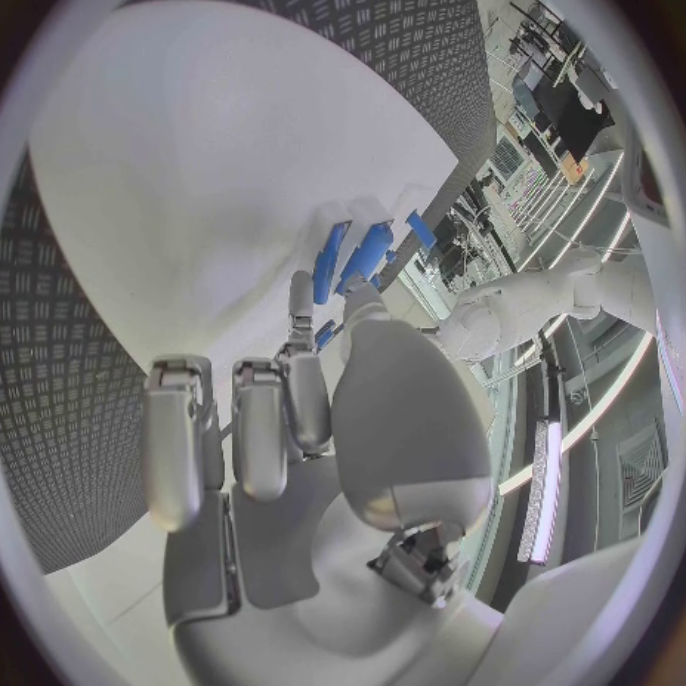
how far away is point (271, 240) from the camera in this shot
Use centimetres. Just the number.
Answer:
9.3
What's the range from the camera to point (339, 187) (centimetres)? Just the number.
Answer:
10.0
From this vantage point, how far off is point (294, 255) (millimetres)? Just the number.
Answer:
119
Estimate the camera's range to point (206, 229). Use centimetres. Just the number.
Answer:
5.9
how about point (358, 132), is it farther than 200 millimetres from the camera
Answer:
No.
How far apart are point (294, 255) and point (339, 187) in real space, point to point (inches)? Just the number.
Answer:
1.7
